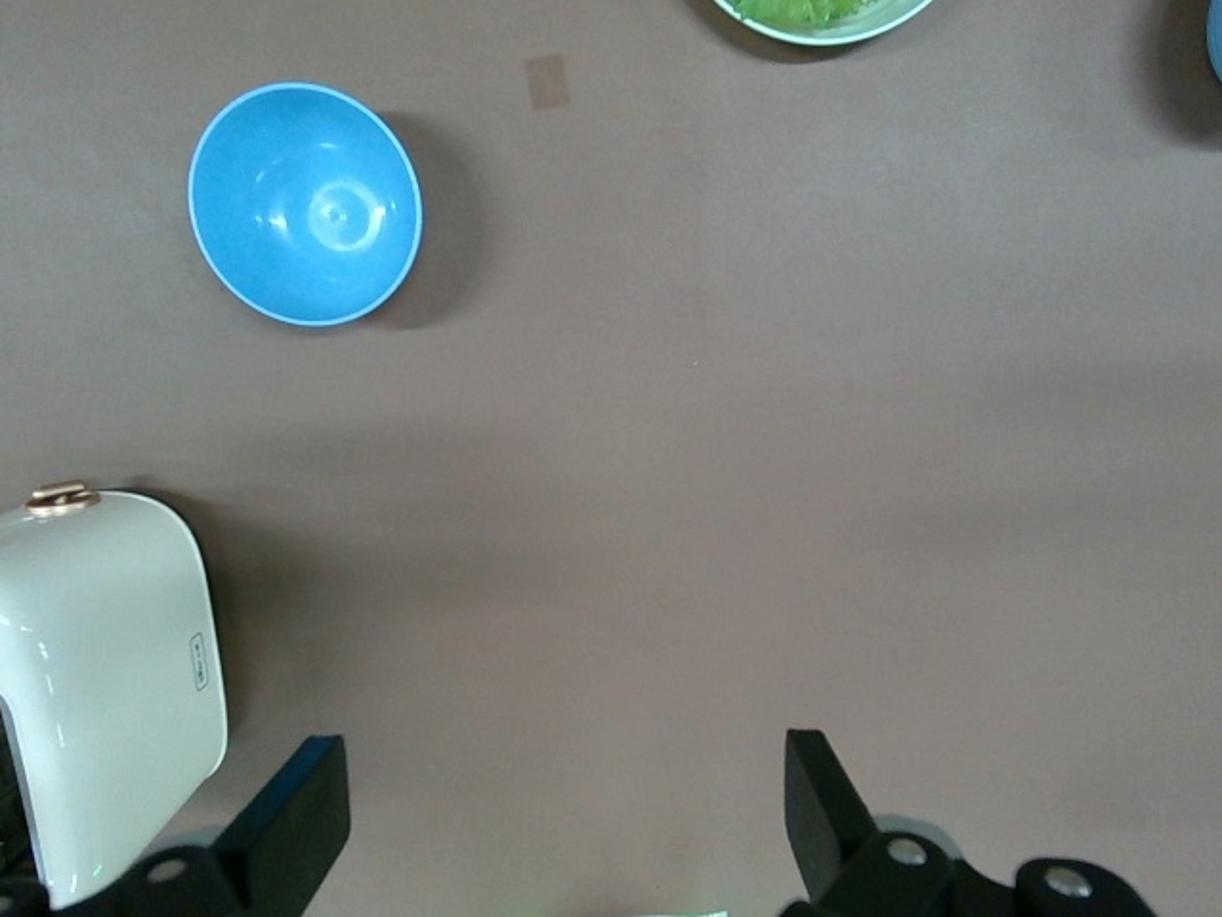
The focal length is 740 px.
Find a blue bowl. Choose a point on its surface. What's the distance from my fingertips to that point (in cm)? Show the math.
Where the fingertips would meet: at (570, 746), depth ≈ 16.4 cm
Blue bowl: at (302, 190), depth ≈ 46.6 cm
Ahead = object depth − fingertip depth = 46.6 − 16.4 = 30.2 cm
Right of the fingertips ≈ -18.9 cm
Down from the fingertips ≈ -23.7 cm
Total distance = √(ahead² + right² + down²) = √(30.2² + (-18.9)² + (-23.7)²) = 42.8 cm
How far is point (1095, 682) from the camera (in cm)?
56.4
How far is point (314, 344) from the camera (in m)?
0.50
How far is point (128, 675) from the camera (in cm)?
44.0
